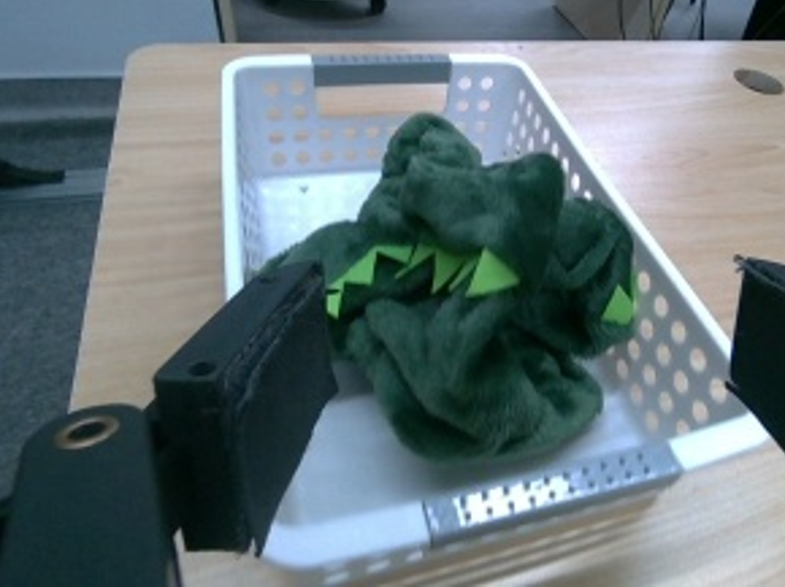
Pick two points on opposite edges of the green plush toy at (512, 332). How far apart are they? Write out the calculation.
Actual size ≈ 13.9 cm
Edges: (371, 194), (597, 415)
Apparent size = √((597 − 371)² + (415 − 194)²) = 316 px
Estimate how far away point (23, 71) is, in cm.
127.9
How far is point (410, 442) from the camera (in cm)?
21.0
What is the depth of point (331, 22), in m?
1.783
